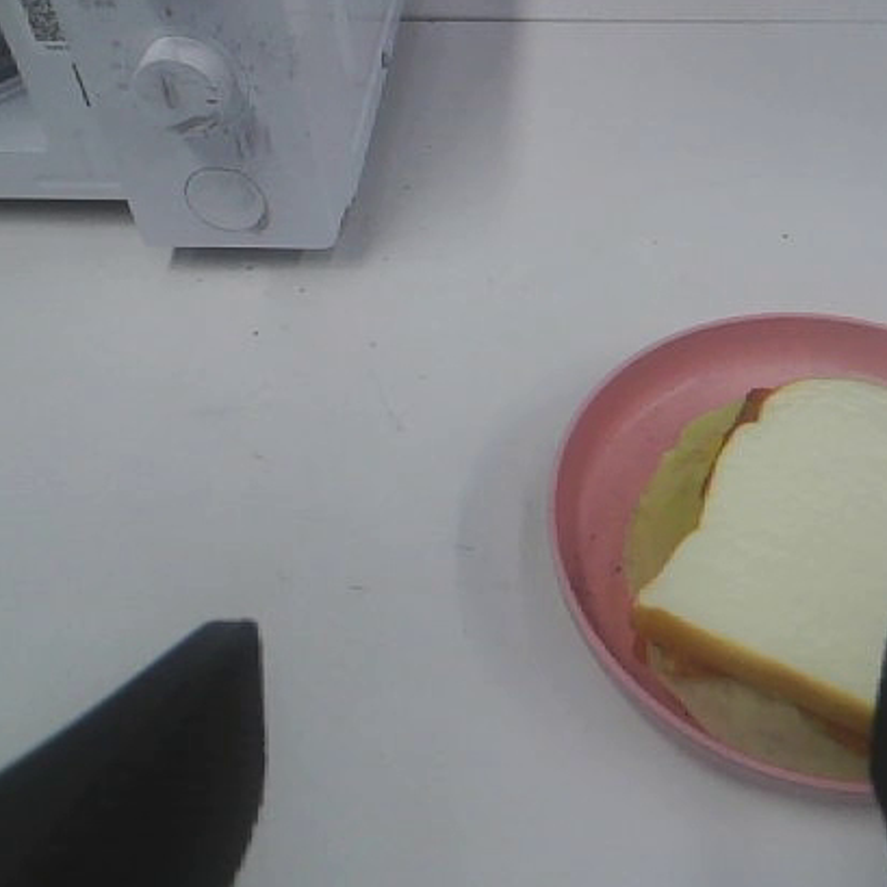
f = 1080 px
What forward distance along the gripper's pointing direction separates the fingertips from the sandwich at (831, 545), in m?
approx. 0.223 m
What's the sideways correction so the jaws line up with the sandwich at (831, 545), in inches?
right by 3.7 in
